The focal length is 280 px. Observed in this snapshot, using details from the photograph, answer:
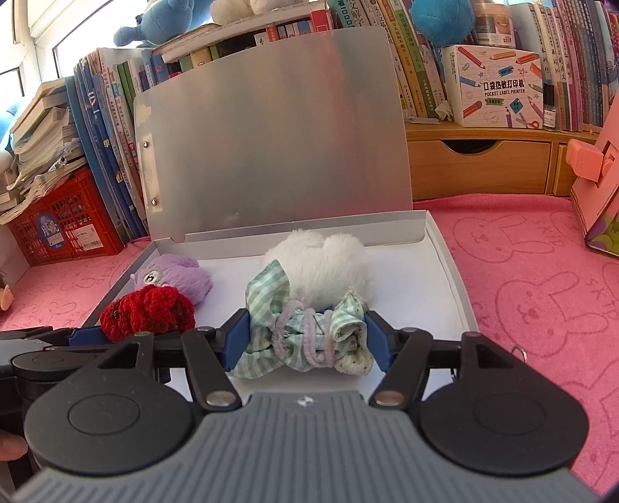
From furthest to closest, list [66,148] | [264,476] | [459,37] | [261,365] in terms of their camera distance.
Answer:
[66,148]
[459,37]
[261,365]
[264,476]

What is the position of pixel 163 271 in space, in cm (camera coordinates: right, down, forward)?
(-12.7, 2.3, 23.4)

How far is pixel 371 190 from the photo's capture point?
0.272 m

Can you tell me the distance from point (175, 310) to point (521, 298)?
0.870 feet

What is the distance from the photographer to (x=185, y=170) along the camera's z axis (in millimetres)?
306

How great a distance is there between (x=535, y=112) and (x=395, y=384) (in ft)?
1.138

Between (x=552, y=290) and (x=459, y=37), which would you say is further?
(x=459, y=37)

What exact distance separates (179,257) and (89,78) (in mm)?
279

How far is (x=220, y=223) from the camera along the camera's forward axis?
319 mm

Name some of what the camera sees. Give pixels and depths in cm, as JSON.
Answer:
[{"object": "green checked dress", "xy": [306, 337], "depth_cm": 12.7}, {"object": "white plush toy", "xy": [321, 267], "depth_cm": 18.8}, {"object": "pink-towelled worktop", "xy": [534, 302], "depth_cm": 16.7}, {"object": "purple plush", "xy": [186, 279], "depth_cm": 22.8}, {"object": "open grey box", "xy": [453, 271], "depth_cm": 16.9}]

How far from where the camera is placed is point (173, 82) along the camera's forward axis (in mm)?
274

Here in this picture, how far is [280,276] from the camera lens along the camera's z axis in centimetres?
13.8

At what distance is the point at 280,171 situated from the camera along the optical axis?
0.294 meters

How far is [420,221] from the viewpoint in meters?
0.238

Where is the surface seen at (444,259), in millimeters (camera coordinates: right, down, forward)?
(96, 9, 183)

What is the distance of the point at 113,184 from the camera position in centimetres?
33.0

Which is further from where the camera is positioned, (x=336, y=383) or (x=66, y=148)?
(x=66, y=148)

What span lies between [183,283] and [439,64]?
1.201 ft
